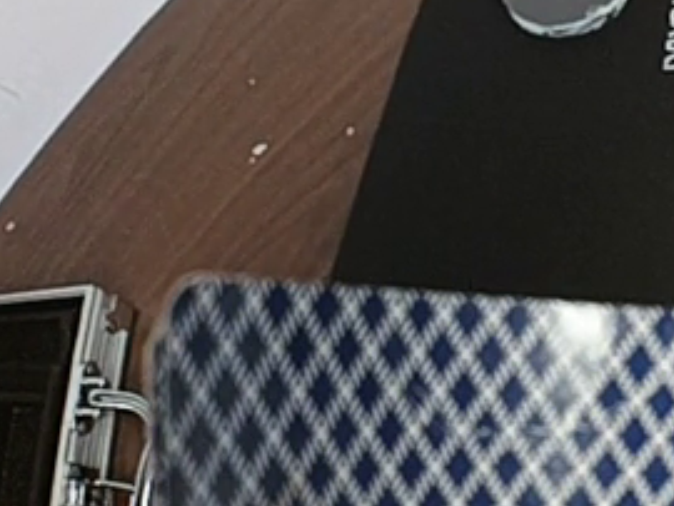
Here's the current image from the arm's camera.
Input: What's the camera depth reading for the surface at (395, 250)?
1. 493 mm
2. 344 mm
3. 167 mm
4. 240 mm
Output: 2. 344 mm
Input: what is distance between the surface at (493, 315) and the surface at (395, 250)
1. 191 mm
2. 284 mm
Output: 2. 284 mm
Input: nearer the camera? the surface at (493, 315) or the surface at (21, 215)
1. the surface at (21, 215)
2. the surface at (493, 315)
Output: 2. the surface at (493, 315)
Input: What's the range from the camera to the surface at (61, 277)?
1. 837 mm
2. 483 mm
3. 1452 mm
4. 278 mm
Output: 2. 483 mm
Input: Give the depth of the surface at (3, 429) relative to the camera.
1. 448 mm
2. 242 mm
3. 131 mm
4. 829 mm
Output: 1. 448 mm
Input: What is the direct line distance between the surface at (121, 442) and the surface at (3, 429)?
1. 373 mm
2. 94 mm
3. 187 mm
4. 47 mm
Output: 2. 94 mm
Input: How far does the surface at (670, 479) lie from the point of view of this shot?
1. 97 mm
2. 56 mm
3. 32 mm
4. 19 mm
Output: 2. 56 mm
